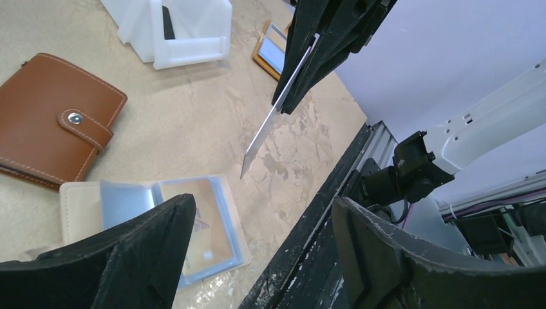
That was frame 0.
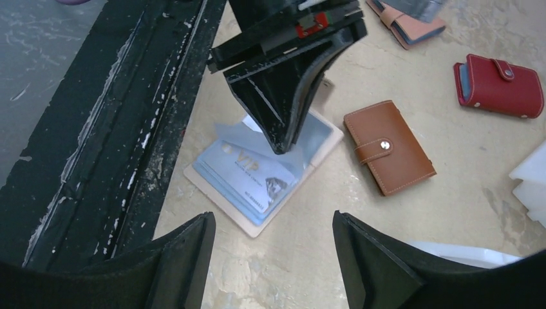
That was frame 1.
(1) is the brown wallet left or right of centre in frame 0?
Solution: left
